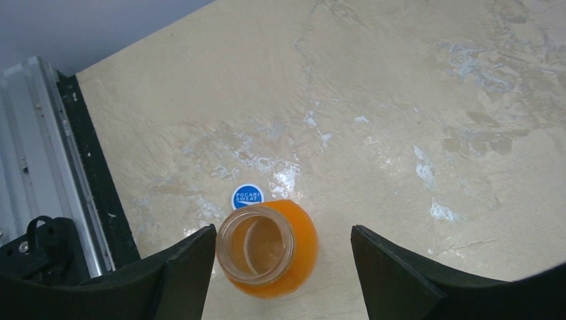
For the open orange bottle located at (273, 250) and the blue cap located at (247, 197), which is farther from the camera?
the blue cap

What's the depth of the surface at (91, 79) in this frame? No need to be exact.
roughly 0.32 m

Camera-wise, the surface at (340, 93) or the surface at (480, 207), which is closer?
the surface at (480, 207)

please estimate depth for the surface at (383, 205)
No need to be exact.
roughly 0.25 m

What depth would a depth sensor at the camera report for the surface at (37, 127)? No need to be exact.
roughly 0.31 m

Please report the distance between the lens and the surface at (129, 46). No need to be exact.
roughly 0.33 m

